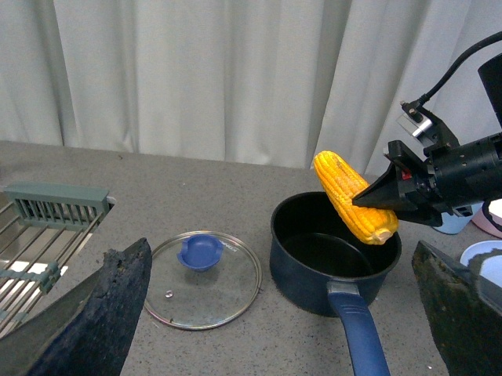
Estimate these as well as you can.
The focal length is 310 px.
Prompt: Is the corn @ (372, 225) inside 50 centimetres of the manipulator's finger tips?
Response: yes

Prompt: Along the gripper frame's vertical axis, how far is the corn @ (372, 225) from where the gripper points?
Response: down 13.0 centimetres

